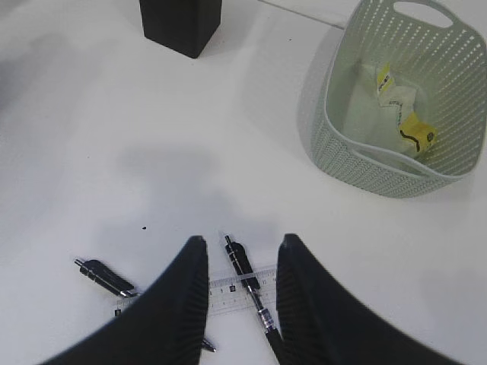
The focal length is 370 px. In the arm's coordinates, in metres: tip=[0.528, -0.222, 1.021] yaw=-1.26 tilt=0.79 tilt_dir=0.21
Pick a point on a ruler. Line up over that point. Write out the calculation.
Ruler: pixel (229, 296)
Going straight down, the gripper lands at: (210, 287)
Error right in the picture ≈ 0.016 m
Error up in the picture ≈ -0.009 m
Picture right, in the arm's axes = (cos(yaw), sin(yaw)) = (cos(-1.26), sin(-1.26)) = (0.306, -0.952)
Picture up, in the arm's axes = (-sin(yaw), cos(yaw)) = (0.952, 0.306)
Move = error right × picture right + error up × picture up = 0.016 × (0.306, -0.952) + (-0.009) × (0.952, 0.306) = (-0.004, -0.018) m
New position = tip + move = (0.528, -0.222) + (-0.004, -0.018) = (0.524, -0.240) m
Length of the move = √((-0.004)² + (-0.018)²) = 0.018 m
Lined up before moving (within 0.02 m)? 0.018 < 0.02, so yes
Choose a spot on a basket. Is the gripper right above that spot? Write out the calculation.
Basket: pixel (440, 61)
Going straight down, the gripper lands at: (210, 287)
Error right in the picture ≈ 0.272 m
Error up in the picture ≈ 0.258 m
Picture right, in the arm's axes = (cos(yaw), sin(yaw)) = (cos(-1.26), sin(-1.26)) = (0.306, -0.952)
Picture up, in the arm's axes = (-sin(yaw), cos(yaw)) = (0.952, 0.306)
Move = error right × picture right + error up × picture up = 0.272 × (0.306, -0.952) + 0.258 × (0.952, 0.306) = (0.329, -0.180) m
New position = tip + move = (0.528, -0.222) + (0.329, -0.180) = (0.857, -0.402) m
Length of the move = √(0.329² + (-0.180)²) = 0.375 m
Lined up (within 0.02 m)? 0.375 ≥ 0.02, so no
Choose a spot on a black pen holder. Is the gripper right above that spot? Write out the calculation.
Black pen holder: pixel (181, 26)
Going straight down, the gripper lands at: (210, 287)
Error right in the picture ≈ -0.038 m
Error up in the picture ≈ 0.280 m
Picture right, in the arm's axes = (cos(yaw), sin(yaw)) = (cos(-1.26), sin(-1.26)) = (0.306, -0.952)
Picture up, in the arm's axes = (-sin(yaw), cos(yaw)) = (0.952, 0.306)
Move = error right × picture right + error up × picture up = -0.038 × (0.306, -0.952) + 0.280 × (0.952, 0.306) = (0.255, 0.122) m
New position = tip + move = (0.528, -0.222) + (0.255, 0.122) = (0.783, -0.100) m
Length of the move = √(0.255² + 0.122²) = 0.283 m
Lined up (within 0.02 m)? 0.283 ≥ 0.02, so no
